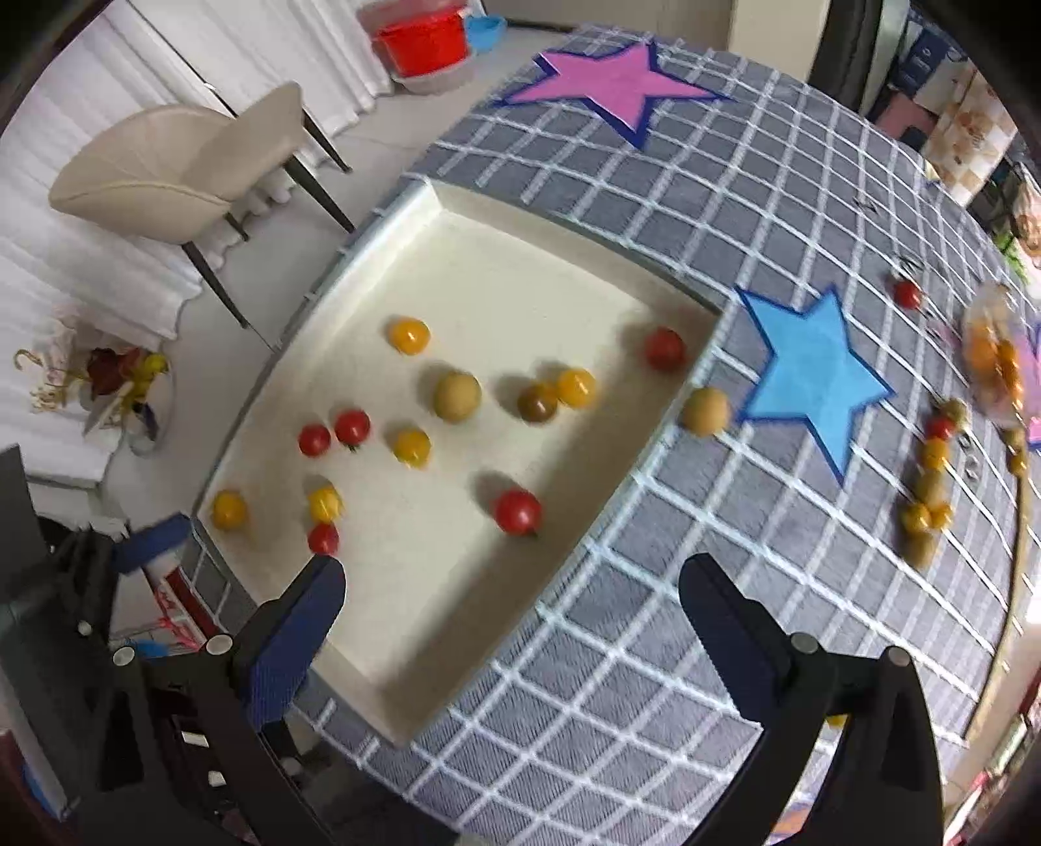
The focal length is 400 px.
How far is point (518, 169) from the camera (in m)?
0.249
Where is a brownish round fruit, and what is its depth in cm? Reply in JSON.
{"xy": [537, 403], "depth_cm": 19.5}
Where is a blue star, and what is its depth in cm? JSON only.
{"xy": [814, 380], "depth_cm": 18.9}
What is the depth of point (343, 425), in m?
0.211
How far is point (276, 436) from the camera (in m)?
0.242
